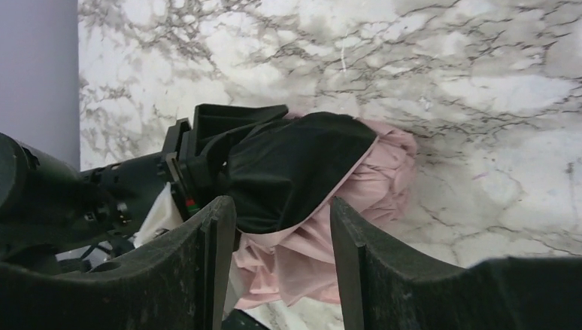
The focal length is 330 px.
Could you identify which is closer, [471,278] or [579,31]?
[471,278]

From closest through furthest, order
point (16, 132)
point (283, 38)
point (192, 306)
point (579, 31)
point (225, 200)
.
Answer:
point (192, 306) → point (225, 200) → point (579, 31) → point (283, 38) → point (16, 132)

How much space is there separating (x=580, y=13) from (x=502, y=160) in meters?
0.096

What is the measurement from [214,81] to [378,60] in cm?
19.9

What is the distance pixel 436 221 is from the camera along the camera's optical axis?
254 millimetres

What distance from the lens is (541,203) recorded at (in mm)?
213

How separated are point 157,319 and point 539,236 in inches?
9.65

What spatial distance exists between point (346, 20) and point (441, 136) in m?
0.126

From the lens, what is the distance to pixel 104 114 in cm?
55.1

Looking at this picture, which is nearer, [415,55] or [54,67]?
[415,55]

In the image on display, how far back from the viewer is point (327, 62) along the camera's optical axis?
293mm

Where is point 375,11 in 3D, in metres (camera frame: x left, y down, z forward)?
(-0.069, -0.124, 0.262)

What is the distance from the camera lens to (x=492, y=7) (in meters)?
0.215

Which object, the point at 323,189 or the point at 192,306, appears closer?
the point at 192,306

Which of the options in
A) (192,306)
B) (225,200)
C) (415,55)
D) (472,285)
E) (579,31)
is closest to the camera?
(472,285)

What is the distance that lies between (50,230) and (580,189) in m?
0.326

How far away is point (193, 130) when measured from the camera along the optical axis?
243mm

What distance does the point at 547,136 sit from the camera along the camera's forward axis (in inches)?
8.15

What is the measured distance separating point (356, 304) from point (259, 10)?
0.315 m

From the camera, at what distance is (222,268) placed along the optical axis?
12.3cm

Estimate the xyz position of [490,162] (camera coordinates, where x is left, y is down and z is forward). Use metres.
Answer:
(-0.141, -0.002, 0.227)

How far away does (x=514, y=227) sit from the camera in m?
0.223

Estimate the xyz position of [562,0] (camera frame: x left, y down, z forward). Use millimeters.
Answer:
(-165, -100, 195)
